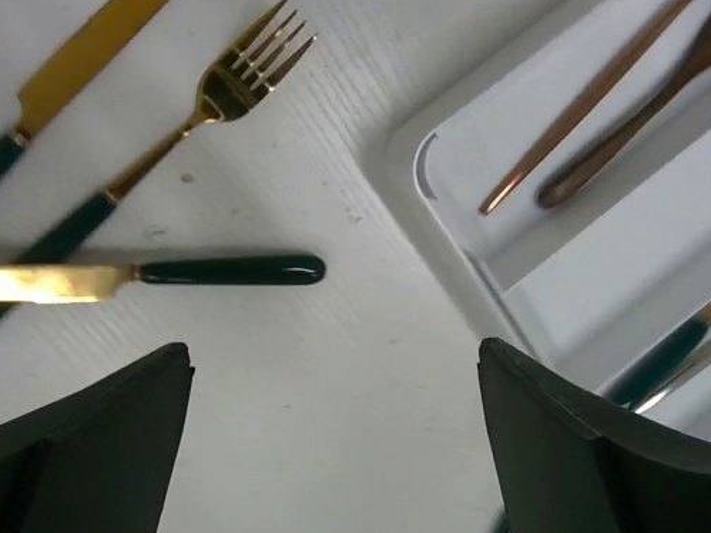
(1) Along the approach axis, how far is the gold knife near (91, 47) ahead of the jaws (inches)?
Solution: Approx. 5.1 inches.
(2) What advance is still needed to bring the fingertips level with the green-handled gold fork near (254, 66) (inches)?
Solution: Still 5.4 inches.
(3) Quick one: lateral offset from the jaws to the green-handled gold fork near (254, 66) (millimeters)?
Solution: It's 35 millimeters to the left.
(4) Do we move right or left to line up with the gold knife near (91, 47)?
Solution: The gold knife near (91, 47)? left.
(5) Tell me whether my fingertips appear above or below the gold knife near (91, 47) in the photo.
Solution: The fingertips appear below the gold knife near (91, 47) in the photo.
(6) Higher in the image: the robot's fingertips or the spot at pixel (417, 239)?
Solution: The spot at pixel (417, 239) is higher in the image.
